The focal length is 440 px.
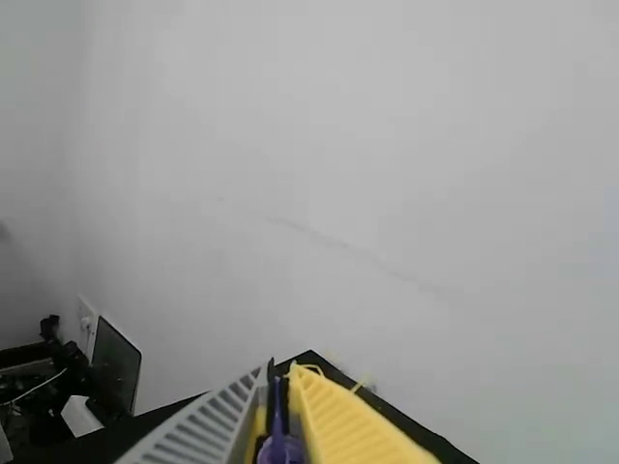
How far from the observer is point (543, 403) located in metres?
0.29

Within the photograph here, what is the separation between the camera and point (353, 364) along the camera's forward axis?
382 millimetres

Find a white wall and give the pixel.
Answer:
(387,193)
